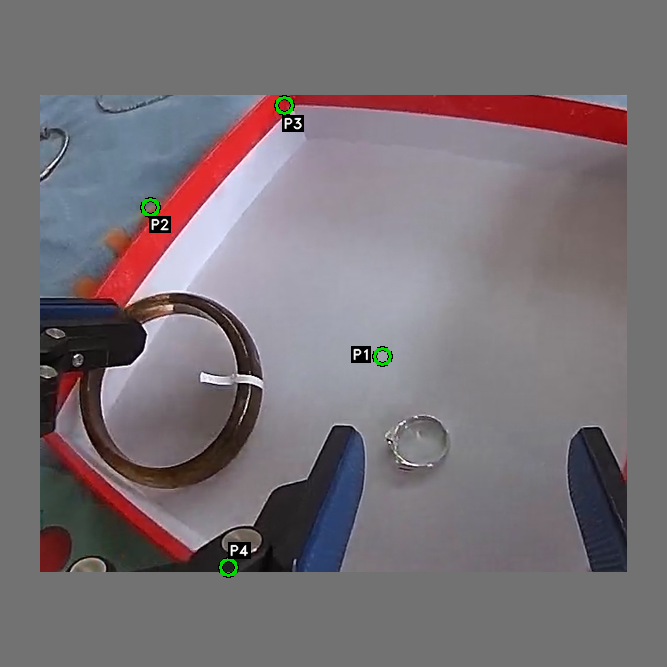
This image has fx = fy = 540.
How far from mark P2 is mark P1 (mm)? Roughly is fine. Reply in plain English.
Looks like 156 millimeters.
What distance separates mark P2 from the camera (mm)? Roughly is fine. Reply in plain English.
268 millimeters, roughly.
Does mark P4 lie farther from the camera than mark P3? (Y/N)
N
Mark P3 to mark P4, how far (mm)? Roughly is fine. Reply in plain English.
approx 241 millimeters
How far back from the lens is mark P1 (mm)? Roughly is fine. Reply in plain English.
It's about 196 millimeters away.
